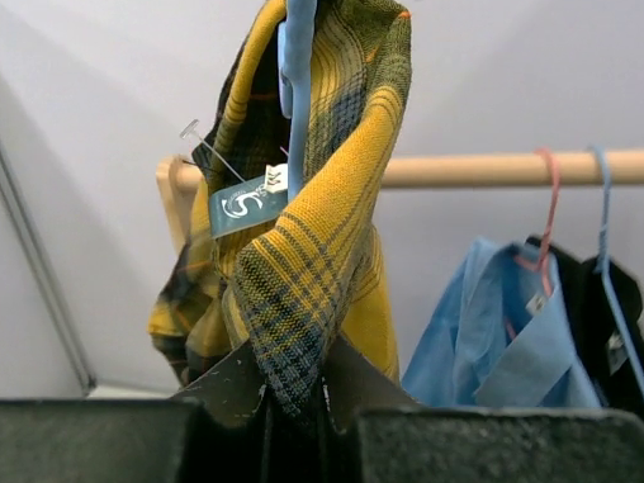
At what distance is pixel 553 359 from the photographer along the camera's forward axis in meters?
0.394

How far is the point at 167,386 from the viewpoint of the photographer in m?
1.099

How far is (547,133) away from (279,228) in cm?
65.7

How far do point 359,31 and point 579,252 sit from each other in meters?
0.681

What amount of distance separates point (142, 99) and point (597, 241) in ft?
2.380

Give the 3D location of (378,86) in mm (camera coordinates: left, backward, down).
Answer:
(-13, -119, -37)

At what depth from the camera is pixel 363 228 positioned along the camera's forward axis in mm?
97

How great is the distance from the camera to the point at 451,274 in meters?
0.773

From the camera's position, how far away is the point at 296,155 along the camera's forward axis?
0.136 m

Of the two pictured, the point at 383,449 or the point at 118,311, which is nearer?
the point at 383,449

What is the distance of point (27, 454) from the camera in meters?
0.031

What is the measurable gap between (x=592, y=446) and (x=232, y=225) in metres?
0.130

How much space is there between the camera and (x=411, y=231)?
2.500 ft

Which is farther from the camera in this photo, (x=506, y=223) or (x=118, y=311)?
(x=118, y=311)

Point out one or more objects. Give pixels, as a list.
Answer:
- light-blue shirt [501,336]
- pale-blue hanger [302,45]

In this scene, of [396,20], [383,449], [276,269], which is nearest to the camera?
[383,449]

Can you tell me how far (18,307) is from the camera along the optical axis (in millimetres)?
998

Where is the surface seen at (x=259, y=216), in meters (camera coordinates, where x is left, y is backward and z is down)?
(0.019, -0.151, -0.008)
